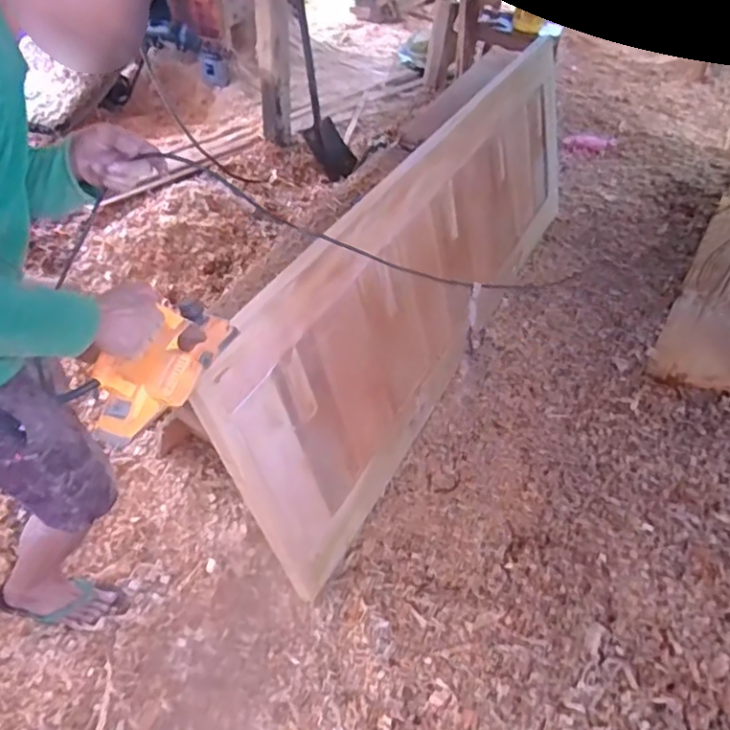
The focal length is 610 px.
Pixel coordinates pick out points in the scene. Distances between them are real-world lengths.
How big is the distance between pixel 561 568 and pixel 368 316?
0.816 meters

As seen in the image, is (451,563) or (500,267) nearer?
(451,563)

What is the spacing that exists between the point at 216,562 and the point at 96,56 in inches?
43.68

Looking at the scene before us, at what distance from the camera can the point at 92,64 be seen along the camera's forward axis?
947mm

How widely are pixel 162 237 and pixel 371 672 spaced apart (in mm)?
1705

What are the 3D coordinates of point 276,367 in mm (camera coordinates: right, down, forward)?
(-177, 5, 1210)

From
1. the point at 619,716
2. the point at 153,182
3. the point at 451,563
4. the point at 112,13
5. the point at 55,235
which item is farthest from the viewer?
the point at 153,182

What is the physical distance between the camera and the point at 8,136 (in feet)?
2.353

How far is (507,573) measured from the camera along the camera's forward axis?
1521mm

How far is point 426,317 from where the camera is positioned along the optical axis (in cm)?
181.2

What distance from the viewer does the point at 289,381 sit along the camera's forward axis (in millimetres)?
1284

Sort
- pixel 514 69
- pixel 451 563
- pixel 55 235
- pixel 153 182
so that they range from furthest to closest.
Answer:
pixel 153 182
pixel 55 235
pixel 514 69
pixel 451 563

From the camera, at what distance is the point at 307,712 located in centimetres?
130.3

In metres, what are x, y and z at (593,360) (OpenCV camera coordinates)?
(0.791, -0.015, 2.096)

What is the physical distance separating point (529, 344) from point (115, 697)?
5.324 ft

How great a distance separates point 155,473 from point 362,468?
0.554 meters

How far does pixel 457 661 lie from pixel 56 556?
0.903 meters

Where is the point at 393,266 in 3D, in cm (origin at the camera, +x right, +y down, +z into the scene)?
(7.2, -24.9, 153.8)

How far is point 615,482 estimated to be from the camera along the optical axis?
5.750 ft

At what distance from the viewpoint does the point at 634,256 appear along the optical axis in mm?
2610

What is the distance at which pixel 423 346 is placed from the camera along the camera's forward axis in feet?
6.016

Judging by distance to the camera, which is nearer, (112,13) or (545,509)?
(112,13)

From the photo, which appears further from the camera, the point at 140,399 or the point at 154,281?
the point at 154,281
